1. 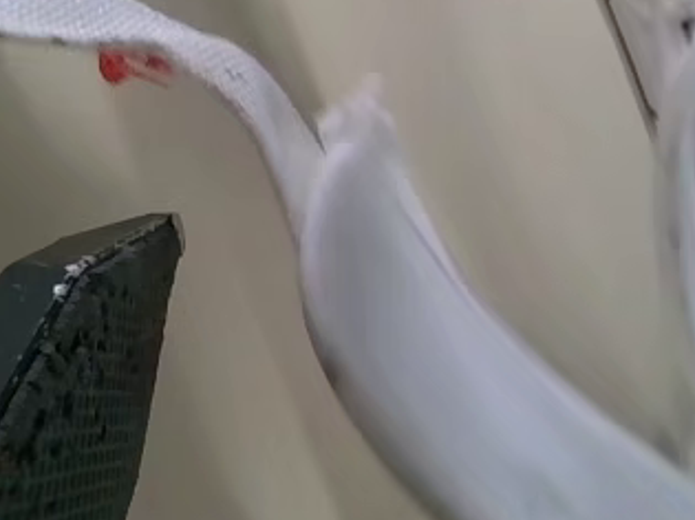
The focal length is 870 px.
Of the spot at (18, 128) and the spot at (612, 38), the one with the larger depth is the spot at (612, 38).
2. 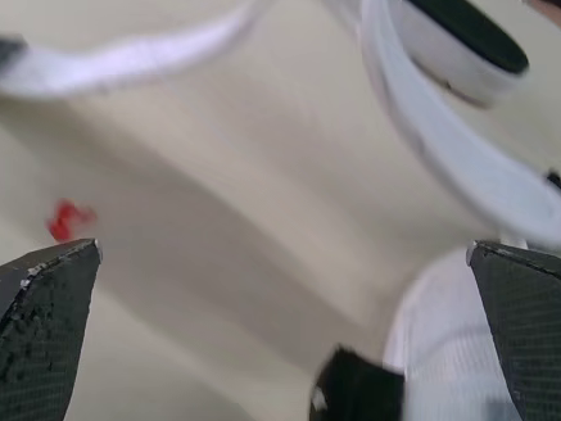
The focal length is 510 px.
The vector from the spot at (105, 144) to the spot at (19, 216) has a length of 3.6cm.
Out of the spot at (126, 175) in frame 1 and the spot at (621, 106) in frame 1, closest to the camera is the spot at (126, 175) in frame 1.
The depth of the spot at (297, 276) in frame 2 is 15.7cm.
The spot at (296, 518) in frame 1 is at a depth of 12.5cm.
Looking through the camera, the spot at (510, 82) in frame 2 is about 31.9cm away.
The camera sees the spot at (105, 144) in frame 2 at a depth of 14.7cm.
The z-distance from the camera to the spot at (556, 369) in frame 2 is 7.7cm.
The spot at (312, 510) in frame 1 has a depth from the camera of 12.8cm.
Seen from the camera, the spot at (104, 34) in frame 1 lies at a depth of 9.3cm.
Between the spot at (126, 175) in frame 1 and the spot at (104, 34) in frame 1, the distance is 2.8cm.
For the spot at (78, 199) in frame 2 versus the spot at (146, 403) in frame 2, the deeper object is the spot at (78, 199) in frame 2.
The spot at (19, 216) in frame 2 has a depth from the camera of 12.1cm.
